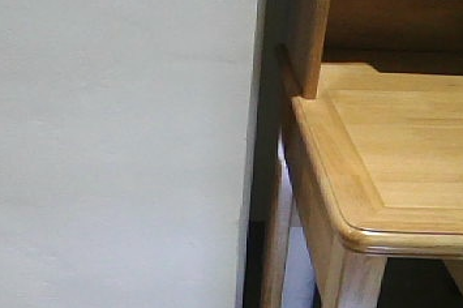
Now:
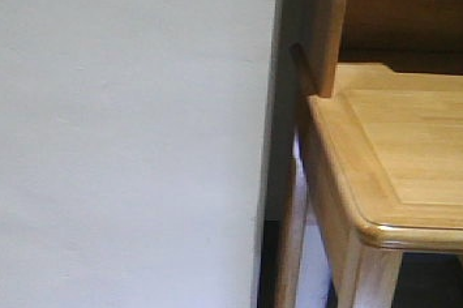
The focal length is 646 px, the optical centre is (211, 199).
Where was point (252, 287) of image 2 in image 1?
[236, 291]
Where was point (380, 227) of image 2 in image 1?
[363, 232]
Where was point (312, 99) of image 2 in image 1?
[296, 100]
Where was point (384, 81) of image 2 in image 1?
[368, 81]
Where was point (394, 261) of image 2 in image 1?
[378, 265]
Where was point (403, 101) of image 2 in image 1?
[387, 101]
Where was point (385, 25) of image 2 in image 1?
[368, 25]
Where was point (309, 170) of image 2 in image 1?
[294, 171]
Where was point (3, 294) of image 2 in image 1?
out of view
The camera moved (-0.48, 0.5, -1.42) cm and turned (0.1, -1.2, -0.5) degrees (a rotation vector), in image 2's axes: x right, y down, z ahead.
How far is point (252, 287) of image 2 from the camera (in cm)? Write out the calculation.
In image 1: (236, 291)
Lens distortion: small
Corrected for the turn = (236, 291) rotated by (-0.1, 1.2, 0.5) degrees = (249, 293)
Disparity in y = 293 - 287 = 6 px, too small to triangulate
Estimated depth ~ 94.4 cm
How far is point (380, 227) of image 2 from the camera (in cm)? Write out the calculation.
In image 1: (363, 232)
Lens distortion: small
Corrected for the turn = (363, 232) rotated by (-0.1, 1.2, 0.5) degrees = (377, 235)
Disparity in y = 235 - 227 = 8 px, too small to triangulate
Estimated depth ~ 54.9 cm
